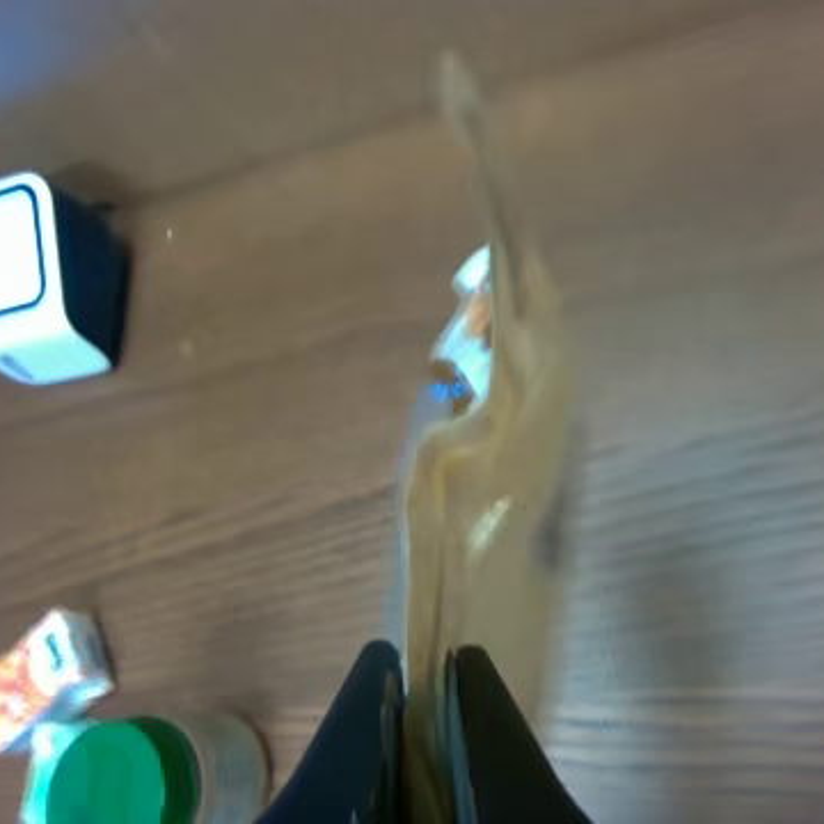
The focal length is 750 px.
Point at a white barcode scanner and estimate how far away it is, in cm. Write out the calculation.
Position in the image: (37, 250)
Edge pixels: (35, 174), (48, 384)
Size in pixels = sqrt((48 - 35)**2 + (384 - 174)**2) = 210 px
Actual size ~ 14.5 cm
Distance from the camera = focal length * actual size / size in pixels = 750 * 14.5 / 210 = 51.8 cm
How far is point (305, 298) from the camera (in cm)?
48.7
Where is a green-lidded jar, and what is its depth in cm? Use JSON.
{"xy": [145, 770], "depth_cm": 32.5}
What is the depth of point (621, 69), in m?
0.456
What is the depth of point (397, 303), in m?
0.459
